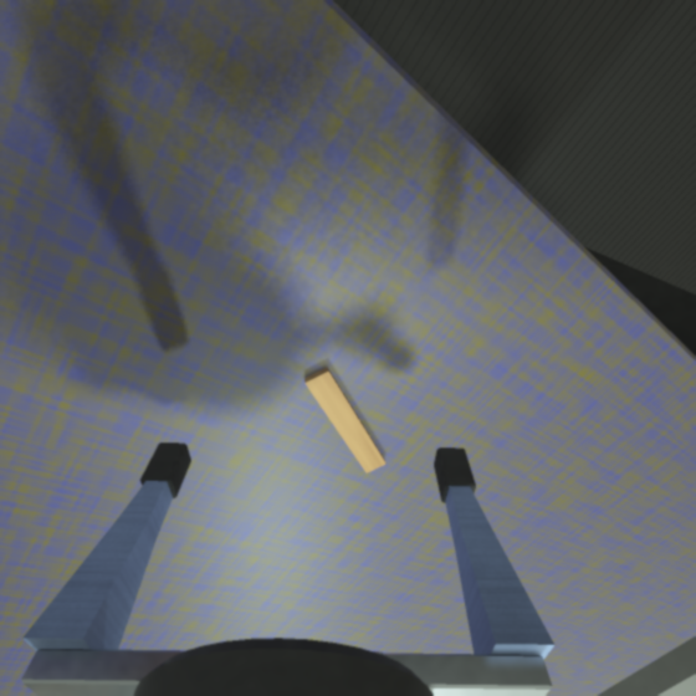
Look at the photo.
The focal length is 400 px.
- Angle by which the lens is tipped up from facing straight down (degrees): 33
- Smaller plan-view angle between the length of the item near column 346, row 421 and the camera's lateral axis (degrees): 65
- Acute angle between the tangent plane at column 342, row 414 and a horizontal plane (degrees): 0
